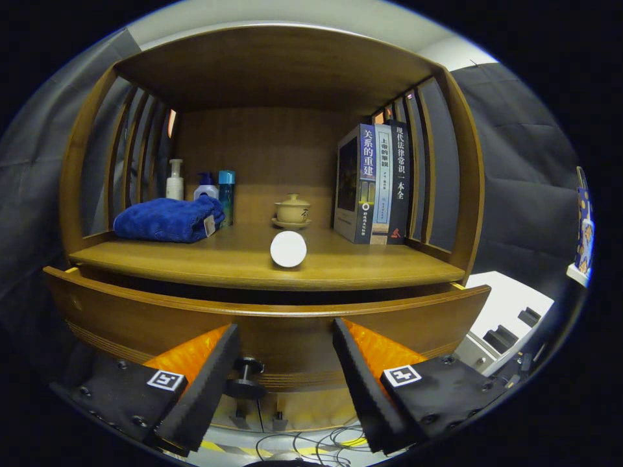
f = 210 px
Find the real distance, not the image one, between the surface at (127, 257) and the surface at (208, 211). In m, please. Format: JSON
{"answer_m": 0.186}
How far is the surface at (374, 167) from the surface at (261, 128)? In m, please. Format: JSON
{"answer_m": 0.338}
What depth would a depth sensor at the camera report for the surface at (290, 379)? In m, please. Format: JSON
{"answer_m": 0.135}
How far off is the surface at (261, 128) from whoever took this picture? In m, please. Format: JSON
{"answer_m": 0.494}
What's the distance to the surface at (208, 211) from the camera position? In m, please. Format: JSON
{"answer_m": 0.354}
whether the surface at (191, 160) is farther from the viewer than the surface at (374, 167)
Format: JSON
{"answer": true}
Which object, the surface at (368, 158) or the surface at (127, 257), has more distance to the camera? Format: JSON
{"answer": "surface at (368, 158)"}
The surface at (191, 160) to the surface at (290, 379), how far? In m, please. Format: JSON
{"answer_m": 0.589}
